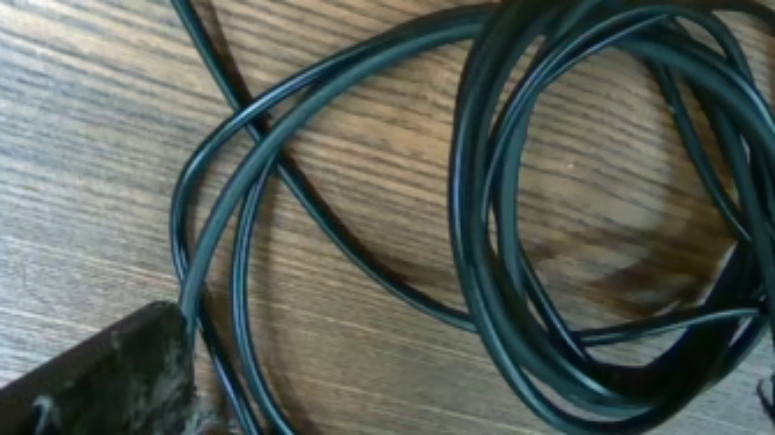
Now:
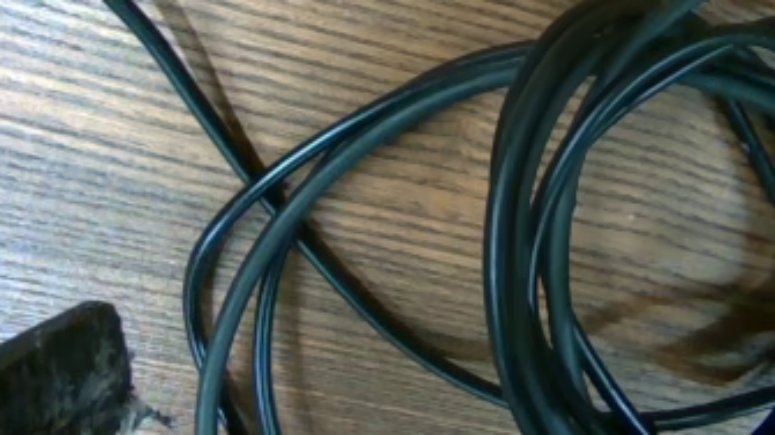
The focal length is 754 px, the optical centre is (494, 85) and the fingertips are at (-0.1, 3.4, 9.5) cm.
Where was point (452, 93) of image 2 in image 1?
[420, 43]
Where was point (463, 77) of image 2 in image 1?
[432, 30]
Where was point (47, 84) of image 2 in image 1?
[61, 9]
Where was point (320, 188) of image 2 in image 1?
[300, 121]
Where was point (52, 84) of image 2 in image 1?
[65, 9]
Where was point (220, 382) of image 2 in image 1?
[199, 293]
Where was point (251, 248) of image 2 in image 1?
[234, 171]
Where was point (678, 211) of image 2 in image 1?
[612, 163]
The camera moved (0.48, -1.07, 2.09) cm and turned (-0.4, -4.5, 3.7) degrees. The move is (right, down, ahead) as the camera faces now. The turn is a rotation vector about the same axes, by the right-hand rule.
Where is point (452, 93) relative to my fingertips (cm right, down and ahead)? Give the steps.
Match in image 1: (420, 43)
Lens distortion: small
With the camera's turn undone = (420, 43) rotated by (0.4, 4.5, -3.7) degrees = (477, 41)
Disparity in y = 41 - 93 = -52 px
Pixels from centre = 41 - 85 = -44 px
Depth = (focal length * move down - pixels from centre * move ahead) / disparity = (754 * (-1.07) - (-44) * 2.09) / (-52) = (-806.78 - (-91.96)) / (-52) = -714.82 / (-52) = 13.7 cm
Right of the camera = (x - centre x) * depth / focal length = (452 - 494) * 13.7 / 754 = -0.8 cm
Down from the camera = (y - centre y) * depth / focal length = (93 - 85) * 13.7 / 754 = 0.1 cm
Offset = (right, down, depth) - fingertips = (-0.8, 0.1, 13.7) - (-0.1, 3.4, 9.5) = (-0.7, -3.3, 4.2) cm
Between the fingers? no
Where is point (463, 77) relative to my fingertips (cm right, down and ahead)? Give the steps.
Match in image 1: (432, 30)
Lens distortion: small
With the camera's turn undone = (432, 30) rotated by (0.4, 4.5, -3.7) degrees = (488, 27)
Disparity in y = 27 - 77 = -50 px
Pixels from centre = 27 - 85 = -58 px
Depth = (focal length * move down - pixels from centre * move ahead) / disparity = (754 * (-1.07) - (-58) * 2.09) / (-50) = (-806.78 - (-121.22)) / (-50) = -685.56 / (-50) = 13.7 cm
Right of the camera = (x - centre x) * depth / focal length = (463 - 494) * 13.7 / 754 = -0.6 cm
Down from the camera = (y - centre y) * depth / focal length = (77 - 85) * 13.7 / 754 = -0.1 cm
Offset = (right, down, depth) - fingertips = (-0.6, -0.1, 13.7) - (-0.1, 3.4, 9.5) = (-0.5, -3.5, 4.2) cm
Between the fingers? no
